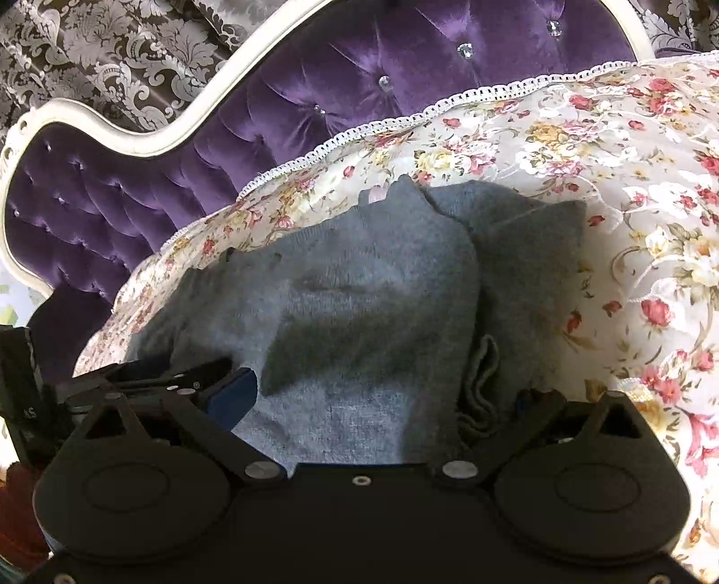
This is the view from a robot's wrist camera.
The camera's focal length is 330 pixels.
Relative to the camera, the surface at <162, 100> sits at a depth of 41.4 centimetres.
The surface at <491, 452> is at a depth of 6.1 centimetres.
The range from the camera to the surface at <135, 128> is 45.4 centimetres.
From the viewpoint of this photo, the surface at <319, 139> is 36.2 centimetres away.
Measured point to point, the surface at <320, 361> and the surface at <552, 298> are 9.8 centimetres apart.
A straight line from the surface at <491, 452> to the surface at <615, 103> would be 25.8 centimetres long.
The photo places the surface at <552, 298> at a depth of 12.0 centimetres.
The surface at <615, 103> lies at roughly 16.4 centimetres from the camera.
